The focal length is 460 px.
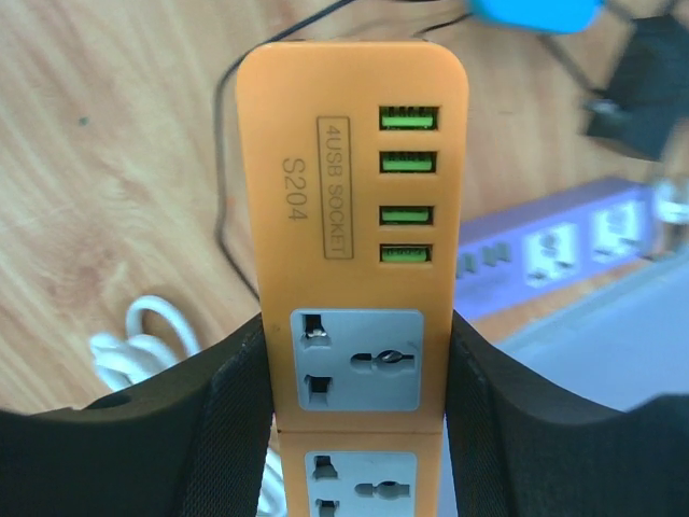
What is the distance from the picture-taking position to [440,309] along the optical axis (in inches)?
4.41

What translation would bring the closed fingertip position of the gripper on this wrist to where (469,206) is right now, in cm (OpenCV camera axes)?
(7.2, -5.1, 13.1)

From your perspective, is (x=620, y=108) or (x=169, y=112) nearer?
(x=169, y=112)

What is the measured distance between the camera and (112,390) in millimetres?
263

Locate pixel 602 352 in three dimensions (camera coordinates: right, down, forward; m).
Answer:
(0.205, 0.075, 0.352)

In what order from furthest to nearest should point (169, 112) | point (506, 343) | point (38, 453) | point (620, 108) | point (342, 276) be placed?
1. point (506, 343)
2. point (620, 108)
3. point (169, 112)
4. point (342, 276)
5. point (38, 453)

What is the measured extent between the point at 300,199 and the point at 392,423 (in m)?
0.067

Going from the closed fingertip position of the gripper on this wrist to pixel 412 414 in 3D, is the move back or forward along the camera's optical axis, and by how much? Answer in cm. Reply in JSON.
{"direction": "back", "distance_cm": 2.5}

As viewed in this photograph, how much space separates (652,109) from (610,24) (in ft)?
0.192

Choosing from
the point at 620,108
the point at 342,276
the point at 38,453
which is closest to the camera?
the point at 38,453

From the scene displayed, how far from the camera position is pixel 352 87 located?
92mm

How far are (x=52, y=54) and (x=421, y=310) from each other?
0.202 m

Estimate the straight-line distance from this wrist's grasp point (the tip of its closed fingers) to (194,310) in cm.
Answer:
14.2

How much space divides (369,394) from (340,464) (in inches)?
1.05

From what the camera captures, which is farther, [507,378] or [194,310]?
[194,310]

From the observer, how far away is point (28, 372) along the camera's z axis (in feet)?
0.823

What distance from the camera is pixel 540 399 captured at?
0.074m

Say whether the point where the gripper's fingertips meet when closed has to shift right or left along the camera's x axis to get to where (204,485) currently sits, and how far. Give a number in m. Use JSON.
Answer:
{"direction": "left", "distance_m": 0.030}

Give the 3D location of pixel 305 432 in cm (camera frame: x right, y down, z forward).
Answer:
(-1.1, 4.8, 13.0)

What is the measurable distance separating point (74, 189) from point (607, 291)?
37.6cm

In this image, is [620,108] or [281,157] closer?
[281,157]

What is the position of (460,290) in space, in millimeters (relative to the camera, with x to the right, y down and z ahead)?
(66, 18, 261)

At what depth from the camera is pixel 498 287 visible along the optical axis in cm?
26.7

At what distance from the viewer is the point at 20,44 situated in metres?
0.205

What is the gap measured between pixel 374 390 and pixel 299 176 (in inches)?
2.34

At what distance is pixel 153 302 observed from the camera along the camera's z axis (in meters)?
0.252

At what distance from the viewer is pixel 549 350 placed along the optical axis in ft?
1.193
